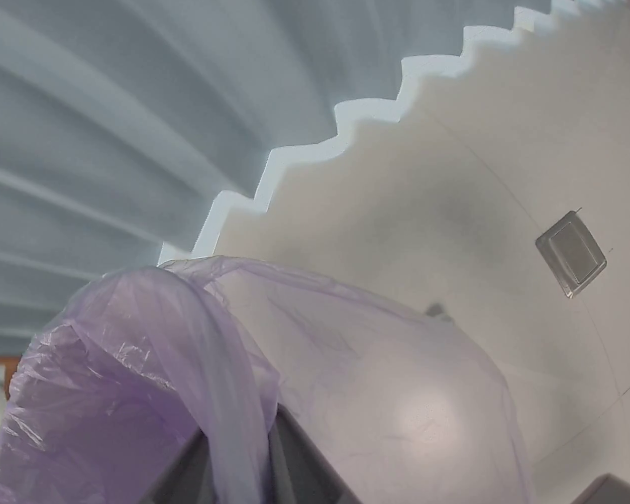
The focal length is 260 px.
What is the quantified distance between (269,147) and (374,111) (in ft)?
0.870

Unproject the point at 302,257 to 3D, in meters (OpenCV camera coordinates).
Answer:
(-0.025, 0.011, 0.557)

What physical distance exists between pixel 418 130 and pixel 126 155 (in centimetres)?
60.4

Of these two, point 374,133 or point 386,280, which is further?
point 374,133

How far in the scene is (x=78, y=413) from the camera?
11.1 cm

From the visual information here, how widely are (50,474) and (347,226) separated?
0.561 meters

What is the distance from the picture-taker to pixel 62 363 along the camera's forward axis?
0.366 feet

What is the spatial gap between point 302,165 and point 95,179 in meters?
0.455

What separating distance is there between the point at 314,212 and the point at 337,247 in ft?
0.323

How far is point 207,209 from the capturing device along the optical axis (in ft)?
2.098

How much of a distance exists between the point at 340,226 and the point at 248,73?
13.32 inches

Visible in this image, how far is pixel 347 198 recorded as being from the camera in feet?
1.830

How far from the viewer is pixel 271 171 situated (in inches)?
25.24

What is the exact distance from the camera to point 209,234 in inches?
26.13

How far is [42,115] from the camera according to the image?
243mm

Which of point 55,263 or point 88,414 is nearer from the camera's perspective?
point 88,414

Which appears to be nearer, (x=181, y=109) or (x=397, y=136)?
(x=181, y=109)

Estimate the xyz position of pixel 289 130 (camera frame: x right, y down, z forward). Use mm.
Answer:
(-47, -269, 554)

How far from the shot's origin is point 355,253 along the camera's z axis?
51.9 cm

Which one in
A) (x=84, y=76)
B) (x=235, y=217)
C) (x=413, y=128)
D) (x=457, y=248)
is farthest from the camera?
(x=235, y=217)

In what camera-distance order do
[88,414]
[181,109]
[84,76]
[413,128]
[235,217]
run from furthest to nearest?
[235,217] → [413,128] → [181,109] → [84,76] → [88,414]

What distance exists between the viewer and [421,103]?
0.557 m

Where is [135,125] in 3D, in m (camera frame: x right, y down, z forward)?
(-0.309, -0.242, 0.373)
